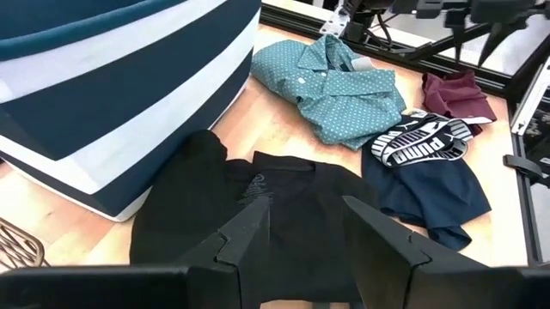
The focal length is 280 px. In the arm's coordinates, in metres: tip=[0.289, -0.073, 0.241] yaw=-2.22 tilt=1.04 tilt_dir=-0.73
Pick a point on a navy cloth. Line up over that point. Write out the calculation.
Navy cloth: at (430, 191)
Where the gripper would land: below the image
Gap right in the image ≈ 0.244 m
Gap up in the image ≈ 0.160 m
Image right, in the arm's axes = (cos(yaw), sin(yaw)) = (cos(-2.22), sin(-2.22)) = (-0.605, -0.797)
Image up, in the arm's axes = (-sin(yaw), cos(yaw)) = (0.797, -0.605)
Move = gap right × image right + gap up × image up = 0.244 × (-0.605, -0.797) + 0.160 × (0.797, -0.605) = (-0.020, -0.291) m
Target = tip + move = (0.289, -0.073) + (-0.020, -0.291) = (0.269, -0.364) m
Distance to move = √((-0.020)² + (-0.291)²) = 0.292 m
Lined up before the move (within 0.02 m)? 0.292 ≥ 0.02, so no
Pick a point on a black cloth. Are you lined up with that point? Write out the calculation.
Black cloth: at (207, 187)
Where the gripper would land: below the image
Gap right in the image ≈ -0.068 m
Gap up in the image ≈ 0.133 m
Image right, in the arm's axes = (cos(yaw), sin(yaw)) = (cos(-2.22), sin(-2.22)) = (-0.605, -0.797)
Image up, in the arm's axes = (-sin(yaw), cos(yaw)) = (0.797, -0.605)
Move = gap right × image right + gap up × image up = -0.068 × (-0.605, -0.797) + 0.133 × (0.797, -0.605) = (0.147, -0.026) m
Target = tip + move = (0.289, -0.073) + (0.147, -0.026) = (0.436, -0.099) m
Distance to move = √(0.147² + (-0.026)²) = 0.149 m
Lined up (within 0.02 m)? 0.149 ≥ 0.02, so no
